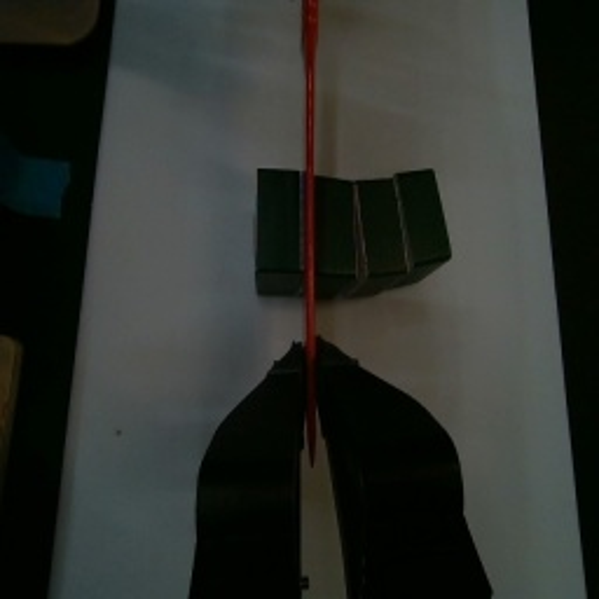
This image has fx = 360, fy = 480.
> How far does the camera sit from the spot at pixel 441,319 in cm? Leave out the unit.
18.0
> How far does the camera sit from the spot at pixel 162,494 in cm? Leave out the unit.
15.0
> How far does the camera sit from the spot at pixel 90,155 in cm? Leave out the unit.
17.1
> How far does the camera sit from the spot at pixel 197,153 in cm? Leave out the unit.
17.7
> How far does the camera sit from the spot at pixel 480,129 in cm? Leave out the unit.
20.3
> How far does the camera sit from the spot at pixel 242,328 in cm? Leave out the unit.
16.5
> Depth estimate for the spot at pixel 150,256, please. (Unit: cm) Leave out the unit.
16.6
